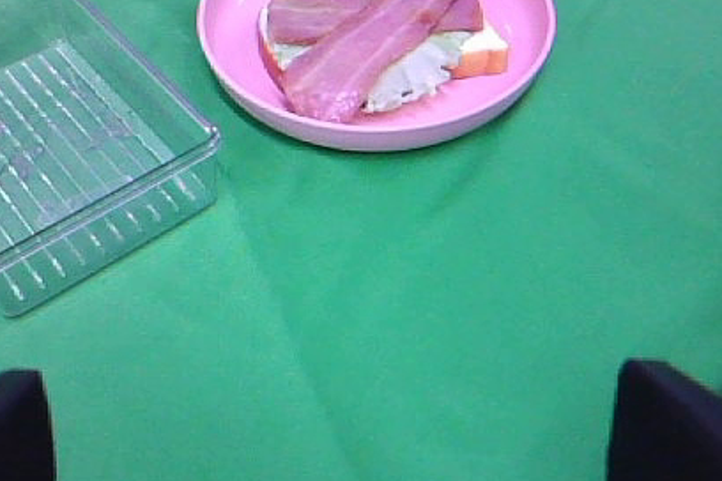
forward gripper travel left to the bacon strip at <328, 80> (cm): 37.6
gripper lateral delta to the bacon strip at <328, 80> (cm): right: 0.6
